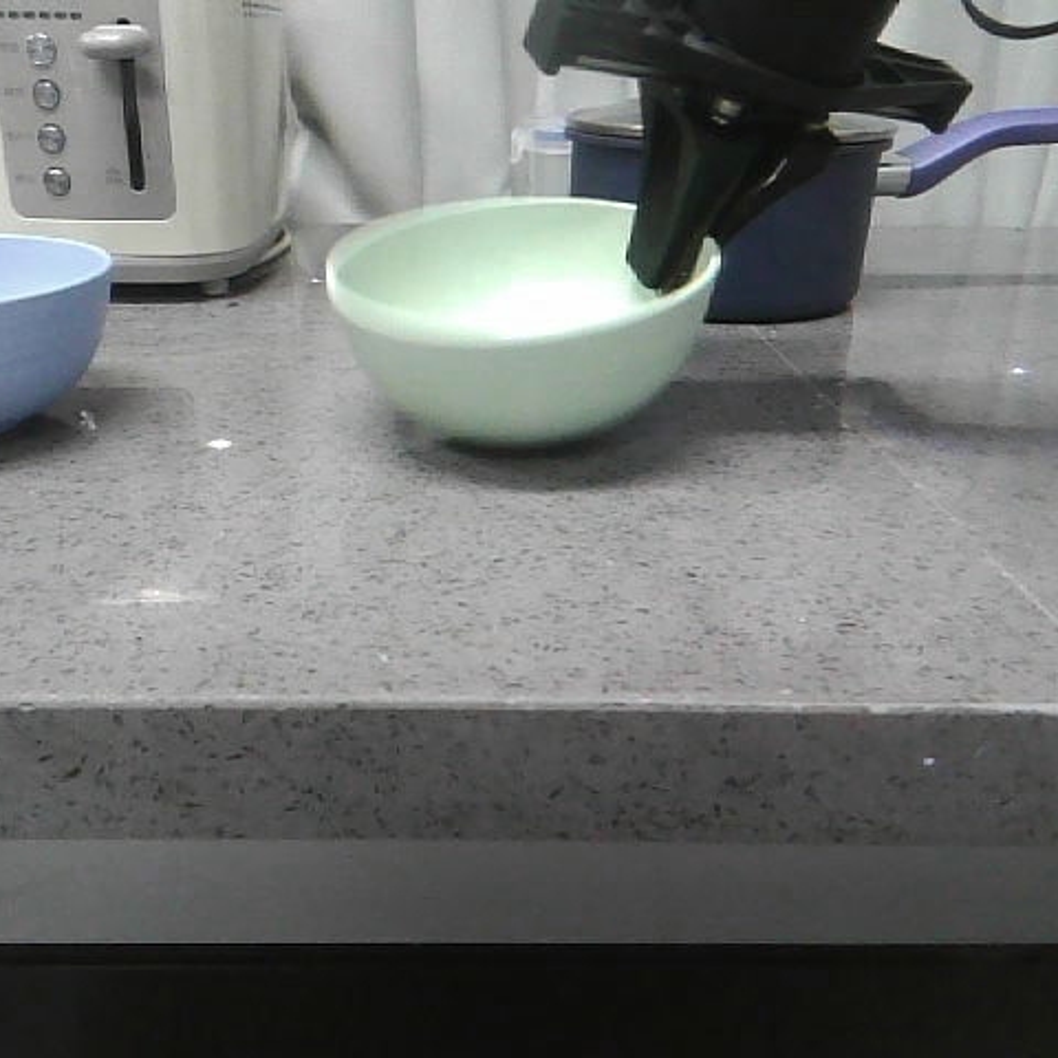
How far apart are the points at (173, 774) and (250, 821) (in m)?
0.021
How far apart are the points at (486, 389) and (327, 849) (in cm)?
14.3
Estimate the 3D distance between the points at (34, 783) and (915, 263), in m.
0.797
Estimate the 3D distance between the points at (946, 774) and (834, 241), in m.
0.367
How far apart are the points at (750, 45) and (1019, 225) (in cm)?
63.0
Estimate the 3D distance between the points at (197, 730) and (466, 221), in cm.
25.9
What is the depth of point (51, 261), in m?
0.440
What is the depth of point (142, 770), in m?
0.250
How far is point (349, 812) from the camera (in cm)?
25.5
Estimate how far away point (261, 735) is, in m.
0.246
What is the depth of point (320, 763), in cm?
24.9
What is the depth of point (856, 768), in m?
0.249
